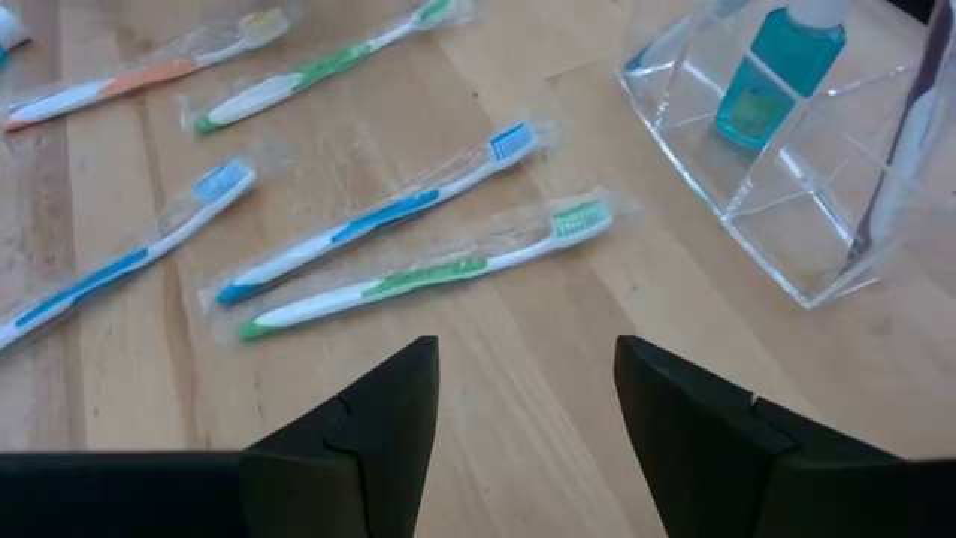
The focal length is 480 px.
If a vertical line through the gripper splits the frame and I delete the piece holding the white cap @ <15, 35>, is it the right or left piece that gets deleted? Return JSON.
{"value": "left"}

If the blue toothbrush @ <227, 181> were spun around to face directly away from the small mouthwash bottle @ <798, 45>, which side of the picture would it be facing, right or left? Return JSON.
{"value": "left"}

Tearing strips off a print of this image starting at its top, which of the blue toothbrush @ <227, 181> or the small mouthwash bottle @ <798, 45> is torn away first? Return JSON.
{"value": "the small mouthwash bottle"}

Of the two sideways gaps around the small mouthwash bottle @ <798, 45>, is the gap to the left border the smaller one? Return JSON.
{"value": "no"}

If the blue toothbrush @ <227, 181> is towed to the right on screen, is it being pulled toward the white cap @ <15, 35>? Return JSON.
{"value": "no"}

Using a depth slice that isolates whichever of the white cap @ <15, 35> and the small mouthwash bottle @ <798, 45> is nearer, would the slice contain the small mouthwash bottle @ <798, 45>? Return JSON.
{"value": "yes"}

